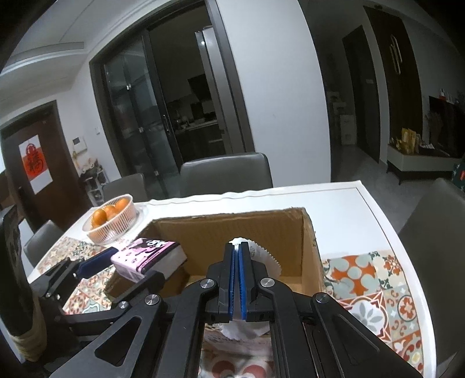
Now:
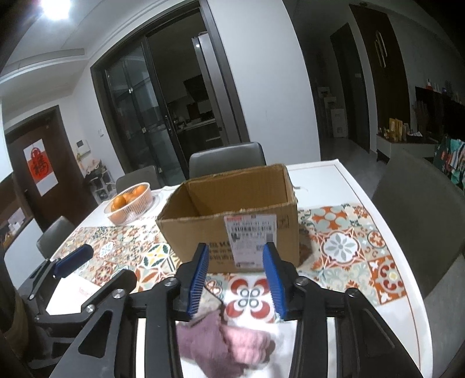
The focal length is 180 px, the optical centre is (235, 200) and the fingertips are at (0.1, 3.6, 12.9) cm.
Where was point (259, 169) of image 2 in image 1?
[265, 214]
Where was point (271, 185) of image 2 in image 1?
[282, 236]
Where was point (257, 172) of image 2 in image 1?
[260, 218]
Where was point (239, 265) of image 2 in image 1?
[226, 342]
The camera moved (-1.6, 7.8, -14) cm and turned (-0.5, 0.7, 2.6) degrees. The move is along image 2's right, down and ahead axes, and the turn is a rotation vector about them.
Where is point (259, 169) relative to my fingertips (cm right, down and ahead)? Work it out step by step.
In image 1: (265, 214)
Lens distortion: small
Corrected for the turn = (265, 214) rotated by (0.5, -0.7, -2.6) degrees = (263, 211)
Shift in y = 211 - 169 = 42 px
Pixels from centre = 211 - 200 = 11 px
Depth = (focal length * move down - pixels from centre * move ahead) / shift = (180 * 7.8 - 11 * (-14)) / 42 = (1404 - (-154)) / 42 = 1558 / 42 = 37.1 cm
Right of the camera: about 5.2 cm
Down from the camera: about -6.4 cm
From the fingertips = (right, down, depth) - fingertips = (5.2, -6.4, 37.1) - (0.1, 3.6, 12.9) = (5.1, -10.0, 24.2) cm
Between the fingers? no
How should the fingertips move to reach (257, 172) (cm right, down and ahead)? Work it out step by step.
In image 1: (260, 218)
Lens distortion: small
Corrected for the turn = (260, 218) rotated by (0.5, -0.7, -2.6) degrees = (258, 215)
Shift in y = 215 - 172 = 43 px
Pixels from centre = 215 - 200 = 15 px
Depth = (focal length * move down - pixels from centre * move ahead) / shift = (180 * 7.8 - 15 * (-14)) / 43 = (1404 - (-210)) / 43 = 1614 / 43 = 37.5 cm
Right of the camera = (x - centre x) * depth / focal length = (257 - 235) * 37.5 / 180 = 4.6 cm
Down from the camera = (y - centre y) * depth / focal length = (172 - 200) * 37.5 / 180 = -5.8 cm
From the fingertips = (right, down, depth) - fingertips = (4.6, -5.8, 37.5) - (0.1, 3.6, 12.9) = (4.5, -9.4, 24.6) cm
Between the fingers? no
